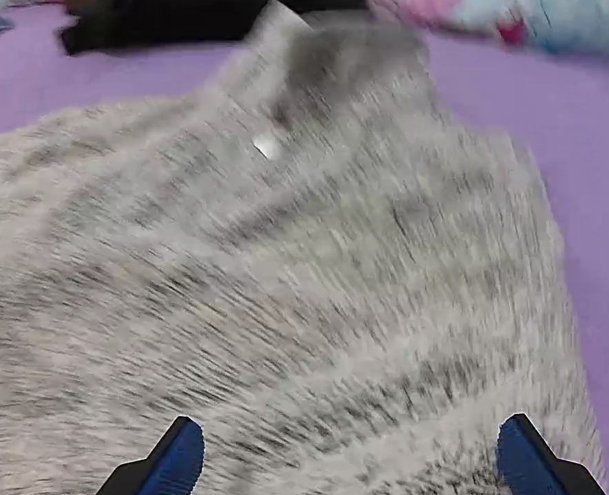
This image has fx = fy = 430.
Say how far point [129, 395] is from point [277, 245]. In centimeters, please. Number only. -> 10.7
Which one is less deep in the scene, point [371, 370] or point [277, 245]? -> point [371, 370]
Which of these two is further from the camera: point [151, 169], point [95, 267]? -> point [151, 169]
